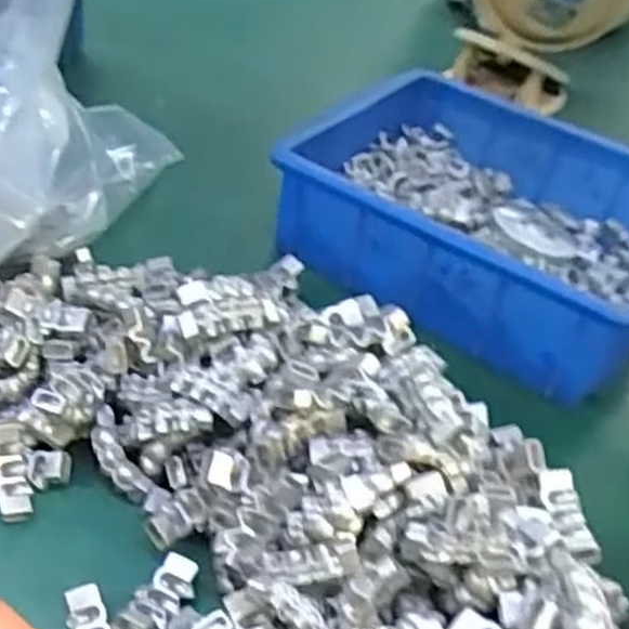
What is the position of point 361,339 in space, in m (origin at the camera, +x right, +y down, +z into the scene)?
(0.020, 0.014, 0.406)

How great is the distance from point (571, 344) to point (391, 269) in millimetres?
117

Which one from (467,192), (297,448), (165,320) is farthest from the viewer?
(467,192)

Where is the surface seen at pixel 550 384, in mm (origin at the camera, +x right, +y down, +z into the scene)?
(132, 44, 502)

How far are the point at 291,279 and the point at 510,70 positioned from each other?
37.2cm

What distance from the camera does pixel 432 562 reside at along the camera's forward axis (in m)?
0.332

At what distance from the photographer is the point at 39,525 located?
377 mm

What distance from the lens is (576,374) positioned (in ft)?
1.638

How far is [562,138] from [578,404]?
20.2cm

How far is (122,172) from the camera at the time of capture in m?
0.591

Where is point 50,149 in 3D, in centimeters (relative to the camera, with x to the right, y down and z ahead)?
(-14.1, -8.5, 45.0)

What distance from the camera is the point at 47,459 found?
0.394 metres

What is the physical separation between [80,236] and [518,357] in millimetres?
266

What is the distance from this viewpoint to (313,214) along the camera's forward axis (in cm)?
54.8

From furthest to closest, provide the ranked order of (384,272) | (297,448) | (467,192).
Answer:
(467,192) → (384,272) → (297,448)

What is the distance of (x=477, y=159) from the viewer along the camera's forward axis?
660mm

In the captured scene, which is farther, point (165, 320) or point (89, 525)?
point (165, 320)

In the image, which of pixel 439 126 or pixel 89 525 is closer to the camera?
pixel 89 525

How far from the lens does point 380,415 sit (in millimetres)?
364

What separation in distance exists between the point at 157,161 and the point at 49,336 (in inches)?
9.96

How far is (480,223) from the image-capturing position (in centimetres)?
57.5

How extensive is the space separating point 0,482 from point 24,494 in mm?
13
